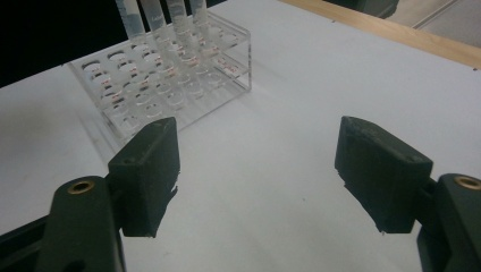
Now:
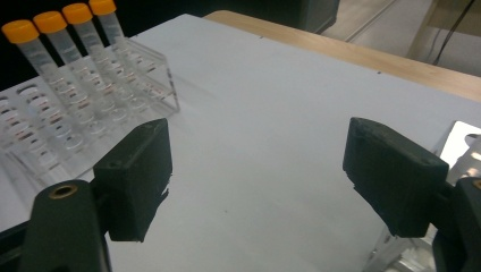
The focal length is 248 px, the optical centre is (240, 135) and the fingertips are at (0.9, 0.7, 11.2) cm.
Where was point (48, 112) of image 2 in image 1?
[136, 79]
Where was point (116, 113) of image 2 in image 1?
[191, 87]
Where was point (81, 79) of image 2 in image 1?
[164, 49]
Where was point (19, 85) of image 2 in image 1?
[110, 49]
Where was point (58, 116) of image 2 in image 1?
[145, 84]
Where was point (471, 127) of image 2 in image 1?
out of view
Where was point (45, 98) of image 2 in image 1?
[134, 64]
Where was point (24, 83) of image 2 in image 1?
[114, 46]
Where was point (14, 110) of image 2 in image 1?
[105, 74]
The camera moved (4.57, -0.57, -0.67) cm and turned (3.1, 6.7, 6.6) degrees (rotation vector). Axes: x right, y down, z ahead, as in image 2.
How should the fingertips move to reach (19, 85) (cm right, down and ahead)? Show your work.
In image 1: (110, 49)
Lens distortion: small
Without the rotation = (110, 49) rotated by (-3.1, -6.7, -6.6) degrees = (64, 76)
Disparity in x = 64 - 19 = 45 px
Pixels from centre = 64 - 240 = -176 px
Depth = (focal length * move right - pixels from centre * move ahead) / disparity = (248 * 4.57 - (-176) * (-0.67)) / 45 = (1133.36 - 117.92) / 45 = 1015.44 / 45 = 22.6 cm
Right of the camera ≈ -20.3 cm
Down from the camera ≈ -4.6 cm
Offset = (right, down, depth) - fingertips = (-20.3, -4.6, 22.6) - (0.9, 0.7, 11.2) = (-21.2, -5.3, 11.4) cm
If I closed now, would that point be between the fingertips? no
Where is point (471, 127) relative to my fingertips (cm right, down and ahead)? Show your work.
In image 1: out of view, so can't triangulate
Depth by eye ≈ 16.2 cm
Right of the camera ≈ 15.3 cm
Down from the camera ≈ -0.5 cm
Offset = (right, down, depth) - fingertips = (15.3, -0.5, 16.2) - (0.9, 0.7, 11.2) = (14.4, -1.2, 5.0) cm
If I closed now, would that point be between the fingertips? no
